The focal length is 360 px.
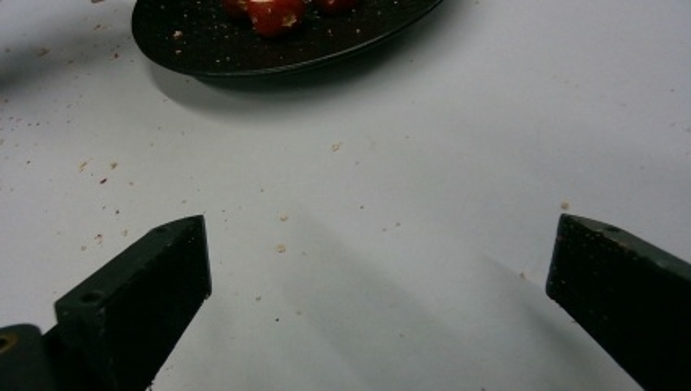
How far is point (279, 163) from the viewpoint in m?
0.158

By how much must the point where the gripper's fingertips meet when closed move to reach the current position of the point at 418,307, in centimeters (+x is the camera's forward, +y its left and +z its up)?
(0.1, -1.5, -2.9)

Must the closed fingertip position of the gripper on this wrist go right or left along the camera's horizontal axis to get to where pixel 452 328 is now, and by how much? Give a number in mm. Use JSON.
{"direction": "right", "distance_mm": 24}

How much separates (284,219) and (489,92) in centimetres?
10.7

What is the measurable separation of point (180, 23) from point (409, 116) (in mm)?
159

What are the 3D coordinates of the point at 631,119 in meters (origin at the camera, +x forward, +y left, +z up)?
(0.137, -0.112, 0.030)

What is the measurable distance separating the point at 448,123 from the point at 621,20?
4.07 inches

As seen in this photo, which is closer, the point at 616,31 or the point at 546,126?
the point at 546,126

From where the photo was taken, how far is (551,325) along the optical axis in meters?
0.103

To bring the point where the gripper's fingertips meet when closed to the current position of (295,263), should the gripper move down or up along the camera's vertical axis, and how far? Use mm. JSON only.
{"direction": "down", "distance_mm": 18}

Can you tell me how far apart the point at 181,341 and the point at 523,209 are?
0.128m

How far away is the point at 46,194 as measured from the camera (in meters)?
0.175

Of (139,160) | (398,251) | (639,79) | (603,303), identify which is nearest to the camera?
(603,303)

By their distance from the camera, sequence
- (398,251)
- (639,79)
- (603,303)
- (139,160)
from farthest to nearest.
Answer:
(139,160), (639,79), (398,251), (603,303)

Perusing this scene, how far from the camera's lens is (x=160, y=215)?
154 millimetres

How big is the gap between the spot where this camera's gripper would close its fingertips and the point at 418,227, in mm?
25

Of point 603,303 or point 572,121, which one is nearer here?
point 603,303

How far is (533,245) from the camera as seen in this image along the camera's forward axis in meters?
0.117

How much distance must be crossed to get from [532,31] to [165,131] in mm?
195

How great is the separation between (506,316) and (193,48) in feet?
0.649

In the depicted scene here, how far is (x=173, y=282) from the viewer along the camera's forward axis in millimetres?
73

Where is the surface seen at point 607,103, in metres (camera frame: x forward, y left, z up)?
(0.144, -0.107, 0.038)

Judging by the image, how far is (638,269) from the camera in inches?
2.49

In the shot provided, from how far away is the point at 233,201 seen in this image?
15.1 cm

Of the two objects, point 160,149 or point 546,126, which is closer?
point 546,126

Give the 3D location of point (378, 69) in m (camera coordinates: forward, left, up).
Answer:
(0.182, -0.018, 0.065)

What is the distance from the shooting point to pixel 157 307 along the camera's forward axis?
6.7cm
